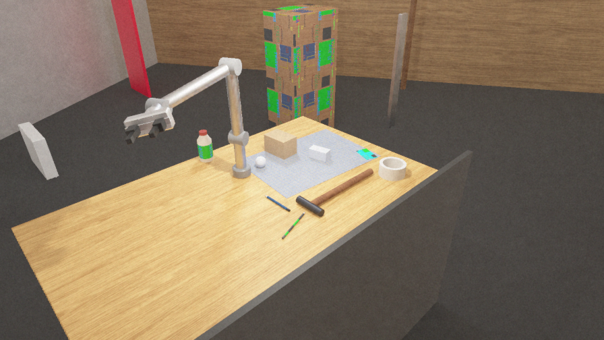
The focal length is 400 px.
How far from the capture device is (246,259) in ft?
3.641

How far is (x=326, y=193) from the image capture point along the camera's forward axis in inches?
53.04

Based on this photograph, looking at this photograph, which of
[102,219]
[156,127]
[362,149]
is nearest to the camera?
[156,127]

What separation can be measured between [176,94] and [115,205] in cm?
45.7

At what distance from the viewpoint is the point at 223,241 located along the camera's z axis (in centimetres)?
117.7

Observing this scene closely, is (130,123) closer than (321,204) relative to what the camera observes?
Yes

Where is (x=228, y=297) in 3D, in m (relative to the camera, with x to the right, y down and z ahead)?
(-0.183, 0.320, 0.992)

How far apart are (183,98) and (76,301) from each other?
61.6cm

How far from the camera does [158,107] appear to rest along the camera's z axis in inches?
43.38

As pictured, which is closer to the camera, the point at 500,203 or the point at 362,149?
the point at 362,149

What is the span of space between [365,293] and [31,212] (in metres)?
2.187

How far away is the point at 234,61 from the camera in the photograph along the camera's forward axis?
1258mm

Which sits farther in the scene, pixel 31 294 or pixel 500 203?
pixel 500 203

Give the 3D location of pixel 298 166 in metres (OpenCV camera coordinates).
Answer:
(-0.015, -0.012, 1.550)

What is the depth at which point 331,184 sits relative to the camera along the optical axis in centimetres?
144.2

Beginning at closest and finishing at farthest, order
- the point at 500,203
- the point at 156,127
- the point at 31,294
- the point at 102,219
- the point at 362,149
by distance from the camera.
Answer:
the point at 156,127 → the point at 102,219 → the point at 362,149 → the point at 31,294 → the point at 500,203

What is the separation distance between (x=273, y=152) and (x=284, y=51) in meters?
1.415

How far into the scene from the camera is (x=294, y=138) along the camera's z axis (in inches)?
63.05

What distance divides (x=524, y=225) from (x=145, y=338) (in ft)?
6.961

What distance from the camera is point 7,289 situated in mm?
1875

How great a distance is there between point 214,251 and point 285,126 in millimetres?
885

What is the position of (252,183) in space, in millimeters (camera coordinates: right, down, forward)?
(-182, 48, 1453)

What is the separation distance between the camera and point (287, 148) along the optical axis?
159.0 cm
